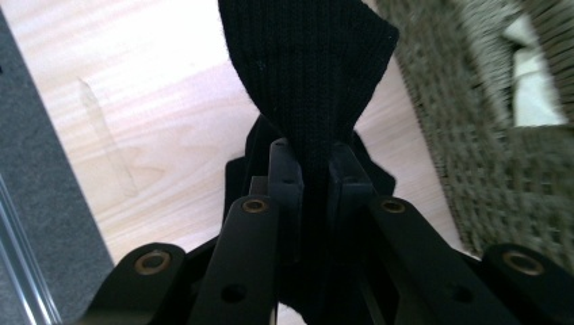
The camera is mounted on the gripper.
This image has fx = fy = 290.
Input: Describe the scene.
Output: A dark gripper holds a black ribbed knit item over a light wooden surface. A grey-brown woven item, like a basket, is on the right with something white inside. A grey surface and a shiny strip are visible at the left edge.
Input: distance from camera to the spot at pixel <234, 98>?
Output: approximately 20.6 centimetres
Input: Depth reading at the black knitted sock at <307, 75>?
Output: approximately 8.9 centimetres
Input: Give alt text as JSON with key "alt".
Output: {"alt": "A robot gripper holding a black ribbed knit item above a pale wooden surface, beside a woven container"}
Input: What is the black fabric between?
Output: The two gripper fingers
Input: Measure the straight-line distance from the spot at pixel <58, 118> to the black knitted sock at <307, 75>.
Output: approximately 20.4 centimetres
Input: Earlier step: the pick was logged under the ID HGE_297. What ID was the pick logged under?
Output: The pick was logged under HGE_297.
